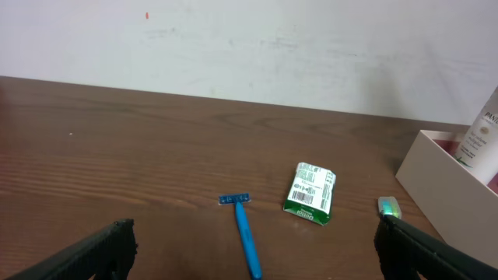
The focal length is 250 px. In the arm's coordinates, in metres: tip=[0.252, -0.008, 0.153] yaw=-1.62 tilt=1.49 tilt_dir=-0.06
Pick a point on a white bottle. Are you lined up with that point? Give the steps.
White bottle: at (476, 154)
Where the gripper would land if lowered vertically: below the picture
Gap right in the picture ≈ 0.283 m
Gap up in the picture ≈ 0.188 m
Picture right, in the arm's axes = (cos(yaw), sin(yaw)) = (cos(-1.62), sin(-1.62)) = (-0.049, -0.999)
Picture up, in the arm's axes = (-sin(yaw), cos(yaw)) = (0.999, -0.049)
Move = gap right × picture right + gap up × picture up = 0.283 × (-0.049, -0.999) + 0.188 × (0.999, -0.049) = (0.174, -0.292) m
Target = tip + move = (0.252, -0.008) + (0.174, -0.292) = (0.426, -0.300) m
Distance to move = √(0.174² + (-0.292)²) = 0.340 m
Lined up (within 0.02 m)? 0.340 ≥ 0.02, so no
